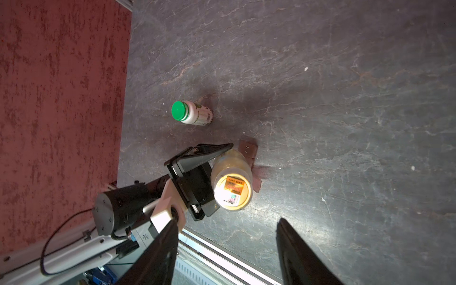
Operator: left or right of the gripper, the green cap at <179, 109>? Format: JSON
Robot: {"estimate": "left"}
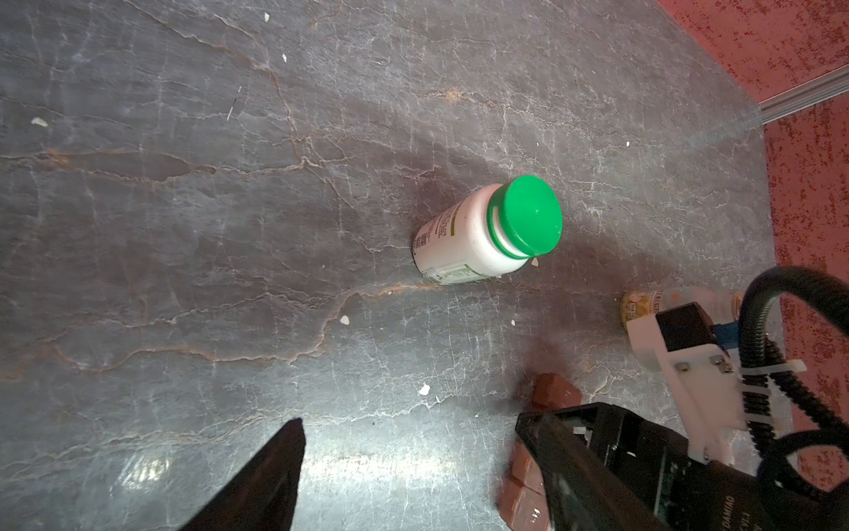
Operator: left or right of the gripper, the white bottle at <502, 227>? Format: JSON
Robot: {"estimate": "right"}
